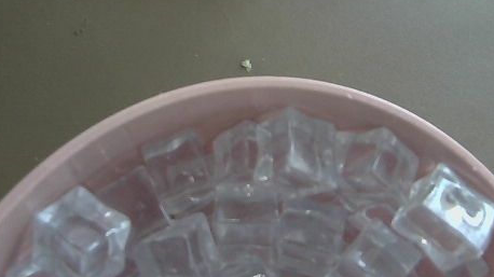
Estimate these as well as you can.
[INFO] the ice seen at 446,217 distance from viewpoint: 160 millimetres
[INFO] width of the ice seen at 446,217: 28 millimetres
